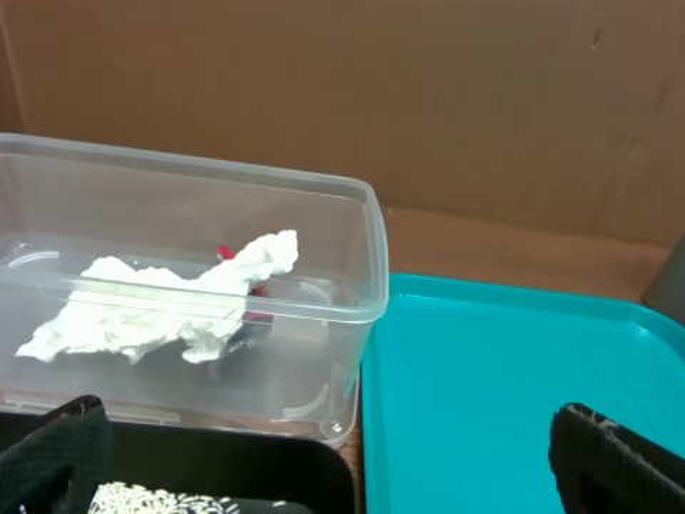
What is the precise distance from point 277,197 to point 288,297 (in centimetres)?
8.6

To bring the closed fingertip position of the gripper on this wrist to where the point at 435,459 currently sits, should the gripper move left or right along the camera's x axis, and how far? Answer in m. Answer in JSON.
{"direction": "right", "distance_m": 0.060}

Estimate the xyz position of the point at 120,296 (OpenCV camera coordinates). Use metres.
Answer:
(-0.110, 0.020, 0.228)

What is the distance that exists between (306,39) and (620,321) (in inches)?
17.74

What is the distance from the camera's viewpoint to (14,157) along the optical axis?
0.369m

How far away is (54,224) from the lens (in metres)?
0.397

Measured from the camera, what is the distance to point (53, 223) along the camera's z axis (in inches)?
15.59

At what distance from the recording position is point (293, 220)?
39.2 cm

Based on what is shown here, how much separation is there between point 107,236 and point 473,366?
32.7cm

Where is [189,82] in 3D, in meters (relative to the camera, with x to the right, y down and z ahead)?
(-0.194, -0.221, 0.579)

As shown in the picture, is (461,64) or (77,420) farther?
(461,64)

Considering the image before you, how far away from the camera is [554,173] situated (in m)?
0.592

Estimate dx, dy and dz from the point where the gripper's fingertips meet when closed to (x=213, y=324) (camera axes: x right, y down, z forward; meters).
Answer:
(-0.066, 0.002, 0.149)

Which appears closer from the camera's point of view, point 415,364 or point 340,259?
point 415,364

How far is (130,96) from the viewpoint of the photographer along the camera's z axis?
0.598 meters

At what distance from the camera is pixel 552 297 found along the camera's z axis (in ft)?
1.459

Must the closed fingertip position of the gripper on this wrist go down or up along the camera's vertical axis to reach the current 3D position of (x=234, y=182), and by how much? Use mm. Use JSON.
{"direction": "up", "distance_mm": 95}

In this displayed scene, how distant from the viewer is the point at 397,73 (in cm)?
54.7

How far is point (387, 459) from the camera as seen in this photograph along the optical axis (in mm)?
278

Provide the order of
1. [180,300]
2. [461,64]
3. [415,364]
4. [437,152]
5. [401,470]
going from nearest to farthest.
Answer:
[180,300], [401,470], [415,364], [461,64], [437,152]

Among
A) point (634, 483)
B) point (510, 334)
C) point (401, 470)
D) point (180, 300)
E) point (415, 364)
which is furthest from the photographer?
point (510, 334)

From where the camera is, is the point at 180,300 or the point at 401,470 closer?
the point at 180,300

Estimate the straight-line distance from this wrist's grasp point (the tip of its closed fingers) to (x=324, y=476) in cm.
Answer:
15.8

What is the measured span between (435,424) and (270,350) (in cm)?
13.1

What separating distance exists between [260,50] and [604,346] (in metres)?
0.483

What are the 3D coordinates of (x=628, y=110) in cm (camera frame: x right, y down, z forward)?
(33.7, -17.2, 54.9)

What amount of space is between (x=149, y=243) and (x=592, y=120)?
1.692 ft
